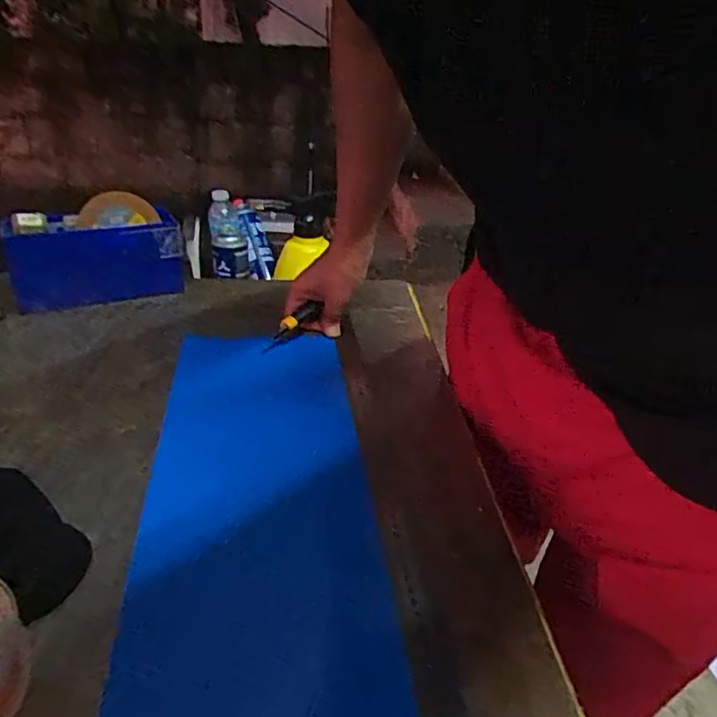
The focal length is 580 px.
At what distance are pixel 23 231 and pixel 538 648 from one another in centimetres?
69.2

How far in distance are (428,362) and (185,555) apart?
0.350 m

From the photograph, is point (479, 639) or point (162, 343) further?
point (162, 343)

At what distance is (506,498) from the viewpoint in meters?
0.522

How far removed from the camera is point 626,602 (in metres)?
0.474

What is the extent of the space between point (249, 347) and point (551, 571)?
0.392 metres

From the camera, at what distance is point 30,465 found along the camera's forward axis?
1.625ft

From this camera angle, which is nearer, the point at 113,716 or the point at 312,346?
the point at 113,716

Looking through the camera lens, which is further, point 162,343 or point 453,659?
point 162,343

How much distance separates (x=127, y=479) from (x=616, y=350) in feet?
1.359

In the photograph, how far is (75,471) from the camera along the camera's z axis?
49.4cm

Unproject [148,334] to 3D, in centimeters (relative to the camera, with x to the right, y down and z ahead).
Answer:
(-25.0, -2.9, 69.1)

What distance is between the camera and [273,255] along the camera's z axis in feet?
4.128

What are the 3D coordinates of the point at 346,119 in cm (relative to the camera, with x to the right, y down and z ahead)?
(-1.1, -23.1, 56.0)

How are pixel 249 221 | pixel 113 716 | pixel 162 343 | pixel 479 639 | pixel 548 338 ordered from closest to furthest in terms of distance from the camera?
pixel 113 716
pixel 479 639
pixel 548 338
pixel 162 343
pixel 249 221

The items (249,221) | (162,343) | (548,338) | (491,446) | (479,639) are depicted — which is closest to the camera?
(479,639)

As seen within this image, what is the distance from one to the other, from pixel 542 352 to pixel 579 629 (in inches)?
9.29

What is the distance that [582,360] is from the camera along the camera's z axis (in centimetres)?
46.3

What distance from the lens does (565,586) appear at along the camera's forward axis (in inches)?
19.29

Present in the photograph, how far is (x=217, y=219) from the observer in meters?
1.171

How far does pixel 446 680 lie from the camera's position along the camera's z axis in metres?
0.350

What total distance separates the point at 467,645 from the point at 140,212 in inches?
25.98

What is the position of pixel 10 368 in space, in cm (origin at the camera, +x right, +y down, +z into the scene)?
(-37.8, 1.1, 63.2)
